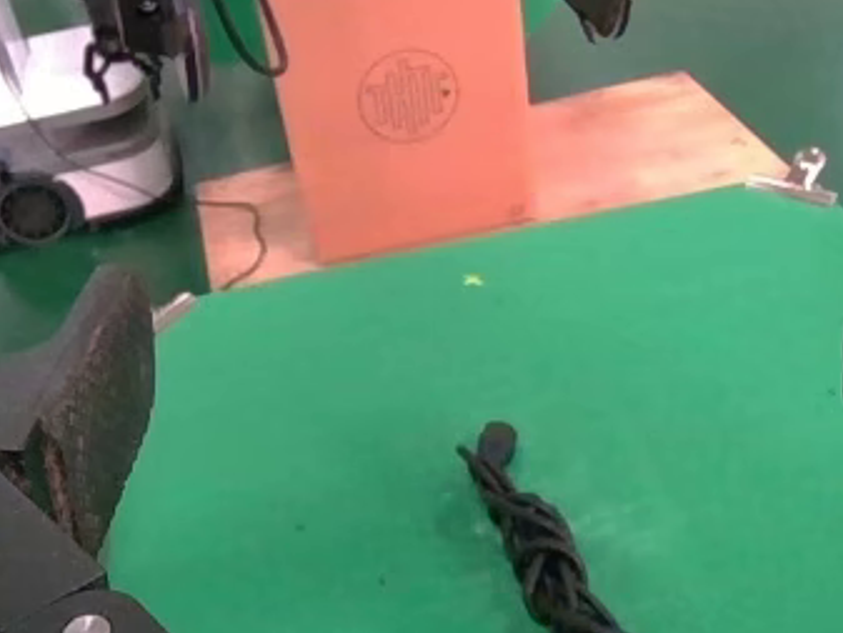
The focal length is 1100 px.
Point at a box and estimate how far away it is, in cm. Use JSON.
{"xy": [396, 6], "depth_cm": 146.7}
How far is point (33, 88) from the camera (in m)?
1.939
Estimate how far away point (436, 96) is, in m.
1.553
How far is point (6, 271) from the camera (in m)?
2.053
